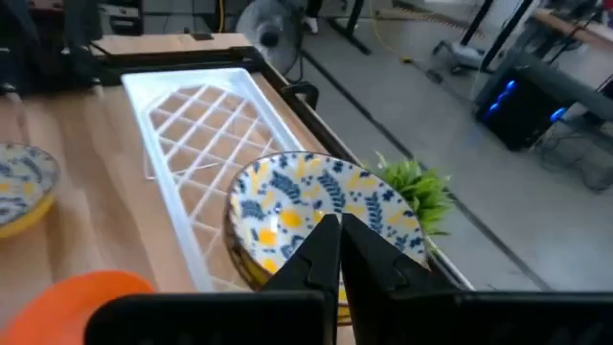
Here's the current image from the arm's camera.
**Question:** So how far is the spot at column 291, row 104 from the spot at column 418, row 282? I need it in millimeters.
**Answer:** 601 millimeters

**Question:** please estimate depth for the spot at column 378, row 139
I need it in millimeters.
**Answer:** 2255 millimeters

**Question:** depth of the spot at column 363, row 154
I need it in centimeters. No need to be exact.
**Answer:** 207 centimeters

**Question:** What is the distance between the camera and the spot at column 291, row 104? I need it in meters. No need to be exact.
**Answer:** 0.64 meters

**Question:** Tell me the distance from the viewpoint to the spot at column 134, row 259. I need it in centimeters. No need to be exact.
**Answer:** 35 centimeters

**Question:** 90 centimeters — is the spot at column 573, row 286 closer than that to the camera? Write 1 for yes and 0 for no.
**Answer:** 0

